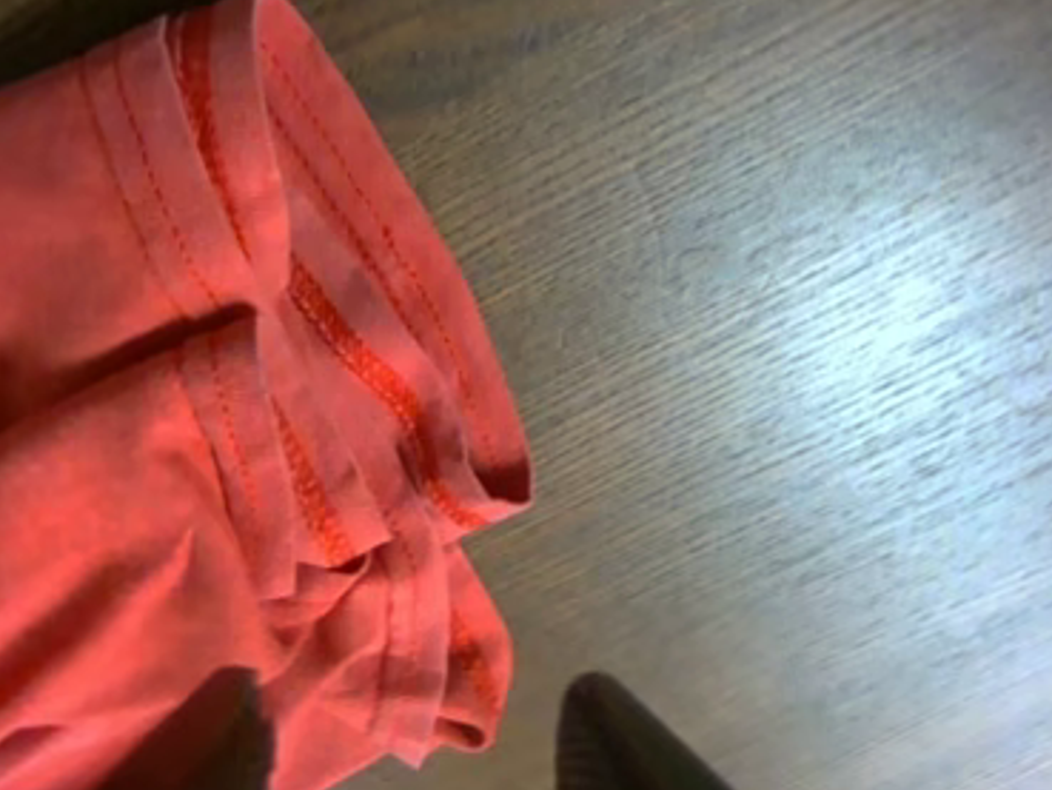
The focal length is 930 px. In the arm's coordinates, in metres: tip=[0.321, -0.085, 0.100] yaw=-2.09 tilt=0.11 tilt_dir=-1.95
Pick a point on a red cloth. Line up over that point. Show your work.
Red cloth: pixel (32, 437)
Where the gripper would land: (357, 359)
Offset right in the image ≈ -0.058 m
Offset up in the image ≈ -0.005 m
Image right, in the arm's axes = (cos(yaw), sin(yaw)) = (cos(-2.09), sin(-2.09)) = (-0.496, -0.868)
Image up, in the arm's axes = (-sin(yaw), cos(yaw)) = (0.868, -0.496)
Move = offset right × image right + offset up × image up = -0.058 × (-0.496, -0.868) + (-0.005) × (0.868, -0.496) = (0.024, 0.053) m
Goal = tip + move = (0.321, -0.085) + (0.024, 0.053) = (0.345, -0.032) m
Length of the move = √(0.024² + 0.053²) = 0.058 m
Already lined up (within 0.02 m)? 0.058 ≥ 0.02, so no
